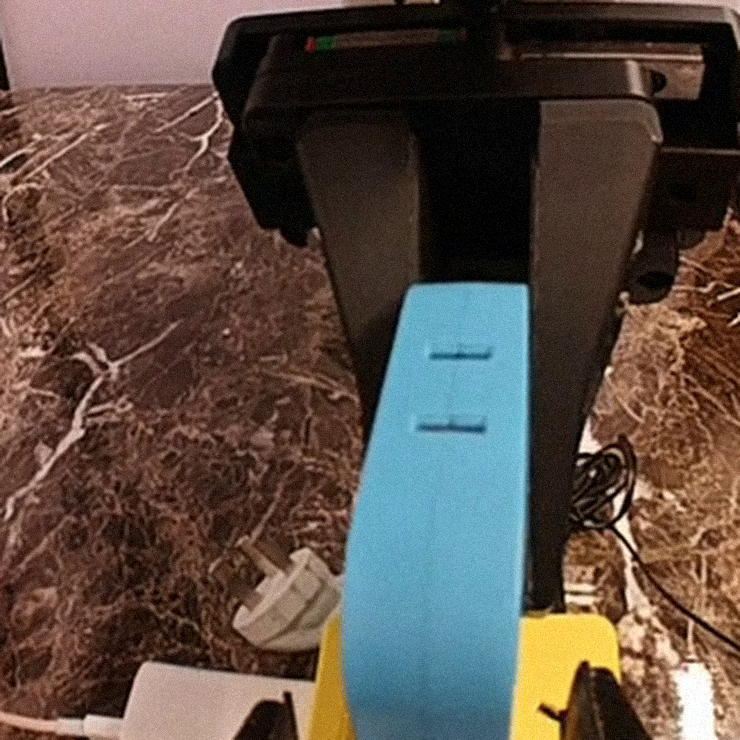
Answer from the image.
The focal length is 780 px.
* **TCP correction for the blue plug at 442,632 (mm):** right by 4 and up by 35
